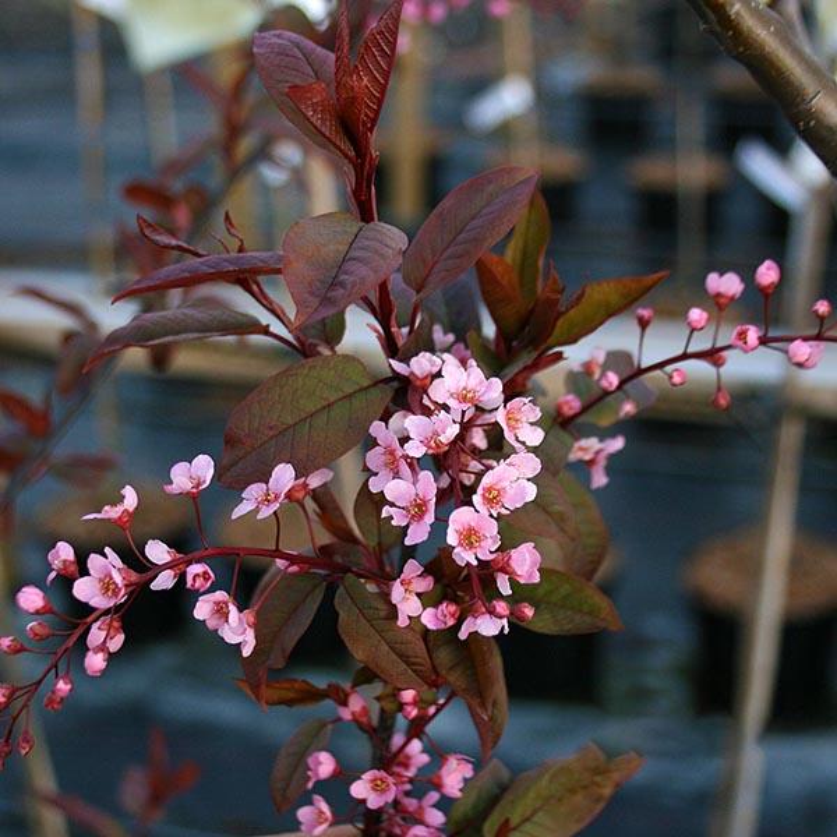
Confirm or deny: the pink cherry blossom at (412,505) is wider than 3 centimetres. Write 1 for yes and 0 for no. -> 0
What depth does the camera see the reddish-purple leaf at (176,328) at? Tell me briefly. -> The depth of the reddish-purple leaf at (176,328) is 49.8 centimetres.
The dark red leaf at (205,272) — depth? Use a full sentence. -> The estimated depth of the dark red leaf at (205,272) from the camera is 45.9 centimetres.
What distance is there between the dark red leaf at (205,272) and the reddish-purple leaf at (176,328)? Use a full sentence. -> A string stretched from the dark red leaf at (205,272) to the reddish-purple leaf at (176,328) would measure 4.2 centimetres.
